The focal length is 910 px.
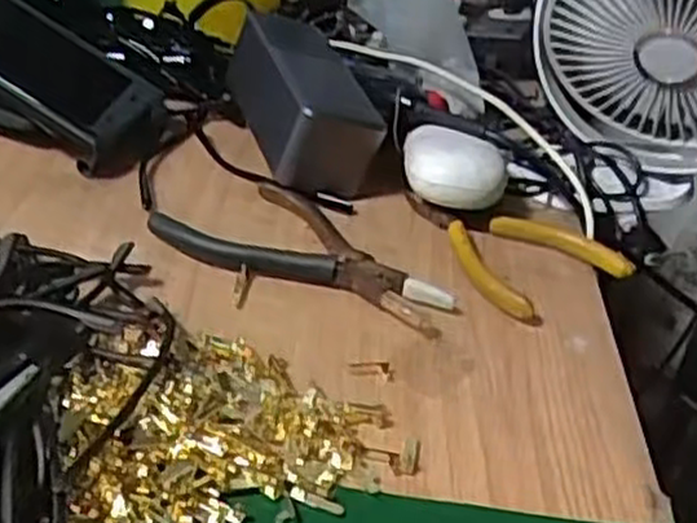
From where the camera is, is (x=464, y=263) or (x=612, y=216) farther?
(x=612, y=216)

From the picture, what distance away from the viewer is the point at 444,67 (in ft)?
1.992

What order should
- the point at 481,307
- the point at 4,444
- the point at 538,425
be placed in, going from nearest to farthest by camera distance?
the point at 4,444 < the point at 538,425 < the point at 481,307

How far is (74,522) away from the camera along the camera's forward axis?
295mm

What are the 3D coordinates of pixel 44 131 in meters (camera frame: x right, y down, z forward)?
(-0.171, -0.073, 0.509)

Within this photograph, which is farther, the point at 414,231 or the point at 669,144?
the point at 669,144

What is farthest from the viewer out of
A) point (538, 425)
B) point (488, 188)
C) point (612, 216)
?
point (612, 216)

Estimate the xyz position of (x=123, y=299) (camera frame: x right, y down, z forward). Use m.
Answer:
(-0.102, 0.017, 0.409)

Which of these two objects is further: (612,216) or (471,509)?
(612,216)

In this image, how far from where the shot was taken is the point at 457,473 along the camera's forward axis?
1.127 ft

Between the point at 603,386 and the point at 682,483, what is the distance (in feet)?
3.423

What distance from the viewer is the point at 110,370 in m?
0.360

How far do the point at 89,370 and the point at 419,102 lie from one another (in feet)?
0.896

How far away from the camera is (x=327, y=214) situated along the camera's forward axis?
1.638 feet

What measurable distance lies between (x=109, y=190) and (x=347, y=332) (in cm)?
17.0

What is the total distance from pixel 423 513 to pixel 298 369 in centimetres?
8.9

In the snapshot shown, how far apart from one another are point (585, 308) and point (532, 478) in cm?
12.5

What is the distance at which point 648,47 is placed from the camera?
20.14 inches

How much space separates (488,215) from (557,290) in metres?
0.058

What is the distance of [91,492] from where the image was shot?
0.996ft

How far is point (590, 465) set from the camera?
357 millimetres

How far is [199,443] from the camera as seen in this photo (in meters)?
0.332

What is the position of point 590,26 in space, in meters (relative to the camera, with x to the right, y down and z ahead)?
(0.139, -0.135, 0.530)
